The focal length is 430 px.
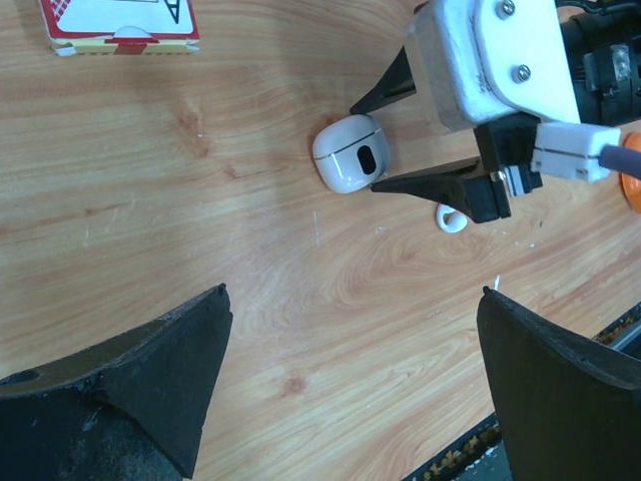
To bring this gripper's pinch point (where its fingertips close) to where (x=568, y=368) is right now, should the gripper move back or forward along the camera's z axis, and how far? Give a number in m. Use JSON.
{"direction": "back", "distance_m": 0.066}

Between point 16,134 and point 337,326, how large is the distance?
207 millimetres

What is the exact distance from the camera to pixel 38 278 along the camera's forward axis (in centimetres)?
21.6

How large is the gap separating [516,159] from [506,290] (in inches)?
9.65

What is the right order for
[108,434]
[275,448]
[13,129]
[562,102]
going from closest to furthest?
[108,434]
[562,102]
[13,129]
[275,448]

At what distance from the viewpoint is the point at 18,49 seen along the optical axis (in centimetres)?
21.0

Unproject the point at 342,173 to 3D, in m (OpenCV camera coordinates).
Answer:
(0.014, -0.042, 0.277)

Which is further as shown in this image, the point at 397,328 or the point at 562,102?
the point at 397,328

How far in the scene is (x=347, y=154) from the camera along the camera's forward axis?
27.5cm

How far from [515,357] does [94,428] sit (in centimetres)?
9.6

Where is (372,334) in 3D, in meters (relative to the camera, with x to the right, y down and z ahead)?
(0.039, 0.069, 0.317)

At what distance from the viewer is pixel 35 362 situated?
0.22 metres

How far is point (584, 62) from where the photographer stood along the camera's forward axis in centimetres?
18.3

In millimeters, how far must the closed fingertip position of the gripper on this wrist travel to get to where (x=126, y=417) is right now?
82

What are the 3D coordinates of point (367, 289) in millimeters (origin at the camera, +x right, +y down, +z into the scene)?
(35, 35, 314)

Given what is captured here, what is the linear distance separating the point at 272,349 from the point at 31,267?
13.6 cm

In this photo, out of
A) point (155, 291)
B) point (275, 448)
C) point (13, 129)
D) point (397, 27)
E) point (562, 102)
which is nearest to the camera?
point (562, 102)

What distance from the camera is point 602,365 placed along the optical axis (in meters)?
0.08

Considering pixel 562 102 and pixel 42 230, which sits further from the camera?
pixel 42 230

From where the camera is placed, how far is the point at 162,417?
0.330 ft

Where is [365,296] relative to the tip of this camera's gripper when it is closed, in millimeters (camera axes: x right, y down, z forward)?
(21, 21, 164)

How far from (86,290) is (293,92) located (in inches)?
6.49

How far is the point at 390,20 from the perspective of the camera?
0.32 meters

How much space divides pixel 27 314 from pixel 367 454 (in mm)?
237

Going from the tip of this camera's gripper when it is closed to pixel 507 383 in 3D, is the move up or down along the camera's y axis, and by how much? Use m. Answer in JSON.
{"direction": "down", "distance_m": 0.021}

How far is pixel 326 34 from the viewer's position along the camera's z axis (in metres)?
0.29
